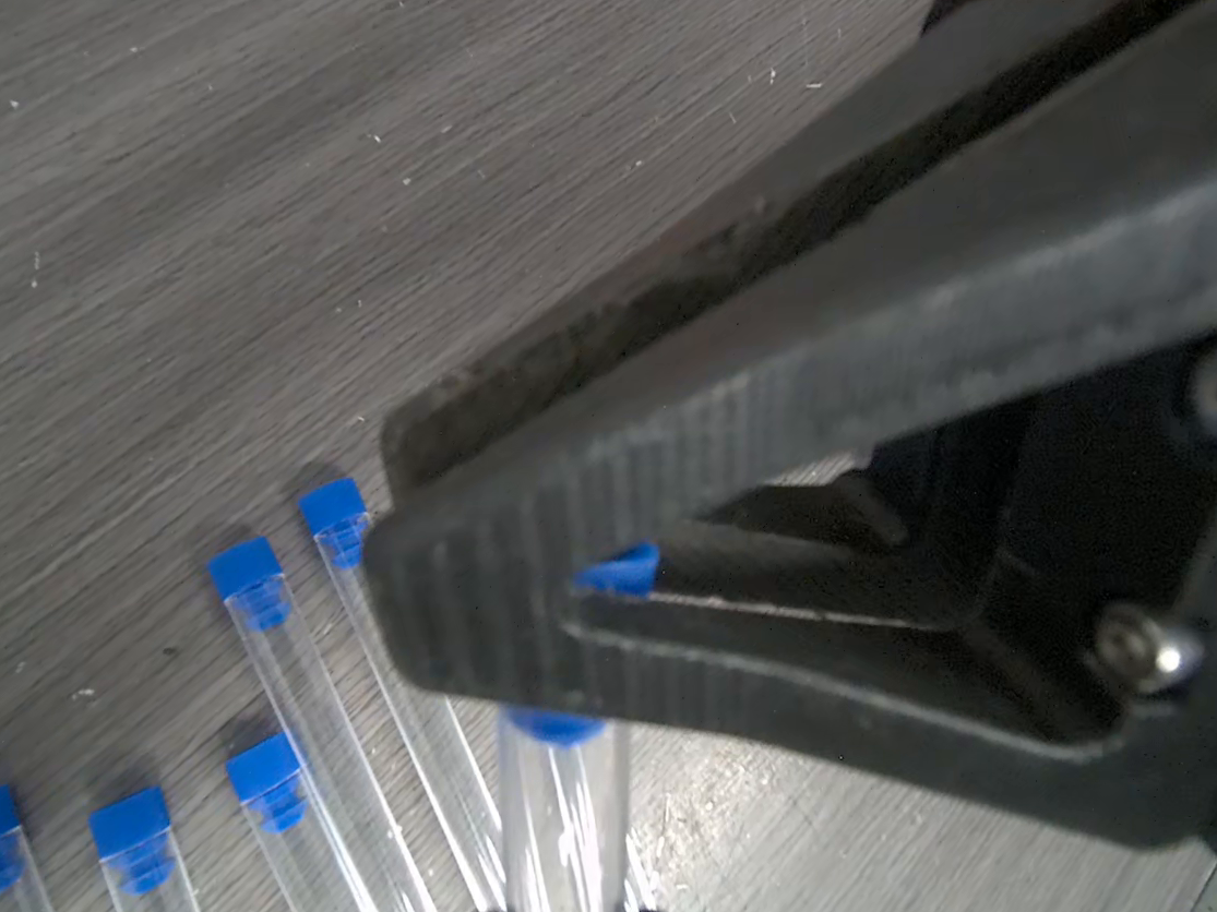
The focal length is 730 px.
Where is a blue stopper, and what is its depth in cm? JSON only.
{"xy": [130, 827], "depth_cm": 17.5}
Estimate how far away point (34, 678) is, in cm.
17.6
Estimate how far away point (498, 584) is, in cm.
6.4
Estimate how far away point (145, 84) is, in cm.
20.2
